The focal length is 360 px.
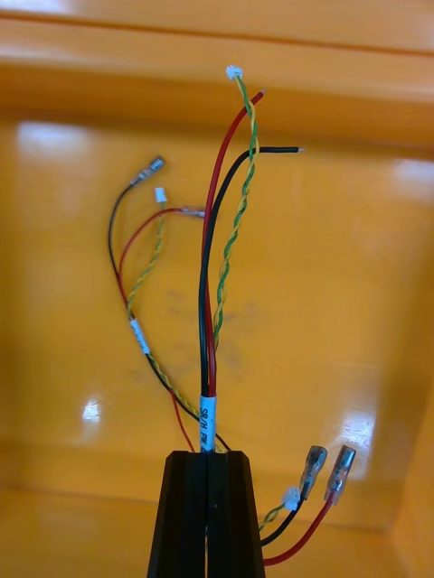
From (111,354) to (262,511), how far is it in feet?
0.542

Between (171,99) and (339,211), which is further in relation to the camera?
(339,211)

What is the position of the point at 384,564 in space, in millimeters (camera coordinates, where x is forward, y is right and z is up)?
(241, 120, -188)

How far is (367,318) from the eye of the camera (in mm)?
219

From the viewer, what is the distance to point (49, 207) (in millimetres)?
210

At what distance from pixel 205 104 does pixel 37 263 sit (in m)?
0.139

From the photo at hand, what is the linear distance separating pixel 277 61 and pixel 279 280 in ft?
0.387

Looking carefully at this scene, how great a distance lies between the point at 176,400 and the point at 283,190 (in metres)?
0.152

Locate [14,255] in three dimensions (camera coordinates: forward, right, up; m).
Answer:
(0.220, -0.121, 0.021)

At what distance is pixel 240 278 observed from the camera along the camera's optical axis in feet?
0.709

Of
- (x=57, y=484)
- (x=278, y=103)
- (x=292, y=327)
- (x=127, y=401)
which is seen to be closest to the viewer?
(x=278, y=103)

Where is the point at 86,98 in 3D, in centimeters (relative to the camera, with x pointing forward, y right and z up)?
(16.6, -5.8, 8.9)

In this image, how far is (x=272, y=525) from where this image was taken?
0.263 meters

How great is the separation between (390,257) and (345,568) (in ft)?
0.693

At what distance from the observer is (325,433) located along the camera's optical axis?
244 mm

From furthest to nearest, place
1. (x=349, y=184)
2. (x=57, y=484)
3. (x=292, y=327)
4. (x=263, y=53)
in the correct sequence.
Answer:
1. (x=57, y=484)
2. (x=292, y=327)
3. (x=349, y=184)
4. (x=263, y=53)

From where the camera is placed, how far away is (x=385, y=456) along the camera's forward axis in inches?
9.74

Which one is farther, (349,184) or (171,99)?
(349,184)

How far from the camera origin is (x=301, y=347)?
22.7 cm

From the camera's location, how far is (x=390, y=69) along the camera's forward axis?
127mm

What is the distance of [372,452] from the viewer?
0.247m

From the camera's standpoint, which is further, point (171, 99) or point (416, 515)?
point (416, 515)

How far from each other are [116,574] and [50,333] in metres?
0.160
